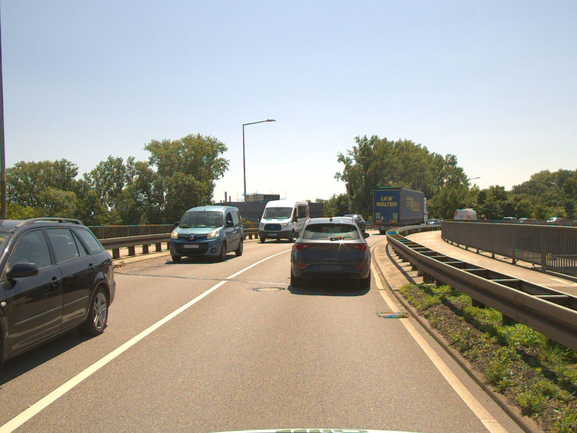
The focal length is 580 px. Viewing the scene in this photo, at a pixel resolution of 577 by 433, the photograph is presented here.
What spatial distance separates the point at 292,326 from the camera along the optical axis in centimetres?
822

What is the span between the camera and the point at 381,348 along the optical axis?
6.82 m

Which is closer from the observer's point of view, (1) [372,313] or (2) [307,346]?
(2) [307,346]

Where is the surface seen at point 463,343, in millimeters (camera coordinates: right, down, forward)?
(1938, 1341, 6451)

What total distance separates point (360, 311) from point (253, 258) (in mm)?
11307

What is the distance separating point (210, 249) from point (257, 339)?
12.0 meters

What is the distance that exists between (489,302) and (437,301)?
2125 mm

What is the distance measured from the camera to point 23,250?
250 inches

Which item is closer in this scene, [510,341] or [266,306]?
[510,341]

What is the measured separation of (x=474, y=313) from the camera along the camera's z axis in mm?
7627

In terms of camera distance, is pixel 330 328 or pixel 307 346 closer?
pixel 307 346

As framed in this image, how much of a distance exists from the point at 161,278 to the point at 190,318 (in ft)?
18.9

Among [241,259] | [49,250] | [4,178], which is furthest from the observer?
[241,259]

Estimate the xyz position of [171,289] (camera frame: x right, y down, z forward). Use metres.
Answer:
(-2.48, 1.48, 12.38)

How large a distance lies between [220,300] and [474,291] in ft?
16.5

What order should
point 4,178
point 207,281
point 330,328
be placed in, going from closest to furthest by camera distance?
1. point 330,328
2. point 207,281
3. point 4,178

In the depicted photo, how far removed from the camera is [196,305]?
10.2 metres

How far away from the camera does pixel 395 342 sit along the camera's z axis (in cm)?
715

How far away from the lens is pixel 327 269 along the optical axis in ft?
37.8

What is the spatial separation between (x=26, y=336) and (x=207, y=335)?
2.53 metres

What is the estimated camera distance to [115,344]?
7034 mm

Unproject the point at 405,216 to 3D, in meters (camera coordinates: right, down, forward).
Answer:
(10.90, -0.02, 54.04)

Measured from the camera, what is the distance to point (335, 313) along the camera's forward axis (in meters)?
9.33
